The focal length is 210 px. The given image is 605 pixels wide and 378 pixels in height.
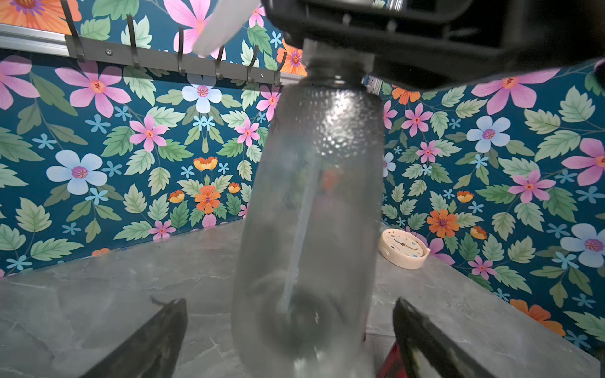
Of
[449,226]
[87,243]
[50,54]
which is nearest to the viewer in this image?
[50,54]

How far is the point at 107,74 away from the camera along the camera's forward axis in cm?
39.7

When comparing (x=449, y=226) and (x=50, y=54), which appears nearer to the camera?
(x=50, y=54)

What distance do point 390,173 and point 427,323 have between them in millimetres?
766

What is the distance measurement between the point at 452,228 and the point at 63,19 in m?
0.961

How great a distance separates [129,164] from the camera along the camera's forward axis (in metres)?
0.474

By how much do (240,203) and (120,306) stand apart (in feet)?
1.199

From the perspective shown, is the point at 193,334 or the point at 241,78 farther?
the point at 241,78

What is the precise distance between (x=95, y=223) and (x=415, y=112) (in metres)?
0.910

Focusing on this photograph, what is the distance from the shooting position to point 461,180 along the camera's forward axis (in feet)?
1.927

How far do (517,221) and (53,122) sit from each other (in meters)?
1.000

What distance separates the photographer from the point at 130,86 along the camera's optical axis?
42.2cm

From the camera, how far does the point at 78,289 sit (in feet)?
1.305

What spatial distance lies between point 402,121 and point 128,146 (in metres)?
0.775

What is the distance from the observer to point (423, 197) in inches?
26.73

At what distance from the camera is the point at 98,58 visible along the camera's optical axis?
36.2cm

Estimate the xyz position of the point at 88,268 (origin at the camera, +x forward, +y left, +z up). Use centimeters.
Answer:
(43.8, 42.3, -15.3)

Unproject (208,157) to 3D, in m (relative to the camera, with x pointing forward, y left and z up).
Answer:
(0.564, 0.225, 0.082)

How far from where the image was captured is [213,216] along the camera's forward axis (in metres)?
0.642

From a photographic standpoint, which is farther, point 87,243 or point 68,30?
point 87,243

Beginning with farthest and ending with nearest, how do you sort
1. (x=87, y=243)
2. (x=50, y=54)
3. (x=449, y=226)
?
(x=449, y=226), (x=87, y=243), (x=50, y=54)

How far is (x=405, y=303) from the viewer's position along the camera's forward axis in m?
0.086

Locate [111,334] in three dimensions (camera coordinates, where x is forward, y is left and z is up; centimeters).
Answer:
(34.1, 29.3, -21.9)
